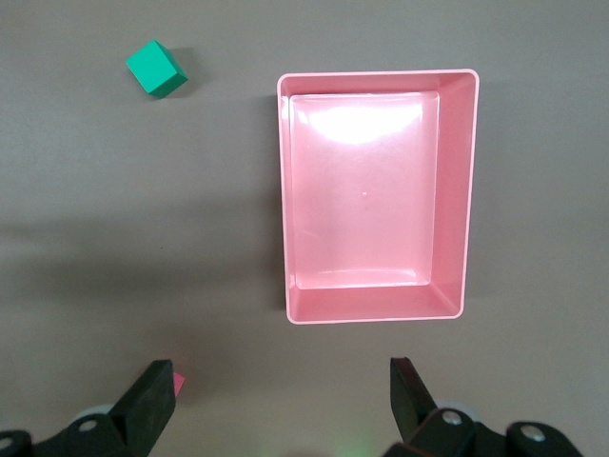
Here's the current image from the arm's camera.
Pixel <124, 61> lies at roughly 51.7 cm from the camera.
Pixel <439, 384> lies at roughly 64.6 cm from the camera.
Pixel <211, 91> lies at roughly 52.8 cm from the camera.
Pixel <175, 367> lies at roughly 63.1 cm from the camera.
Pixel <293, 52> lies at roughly 51.6 cm from the camera.
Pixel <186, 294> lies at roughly 60.0 cm from the camera.
